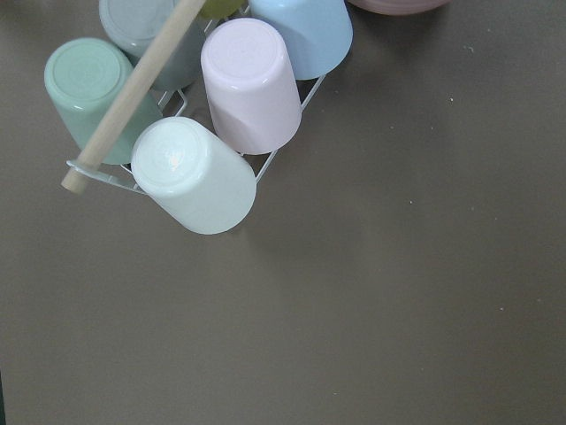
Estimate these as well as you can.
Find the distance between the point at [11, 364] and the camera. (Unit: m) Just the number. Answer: 0.433
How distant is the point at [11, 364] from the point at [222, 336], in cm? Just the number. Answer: 23.0
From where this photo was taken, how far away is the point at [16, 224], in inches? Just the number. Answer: 17.3
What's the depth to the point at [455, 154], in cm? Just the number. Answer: 40.4
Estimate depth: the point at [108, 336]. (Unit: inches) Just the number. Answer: 16.7
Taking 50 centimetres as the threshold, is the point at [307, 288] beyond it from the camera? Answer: No.
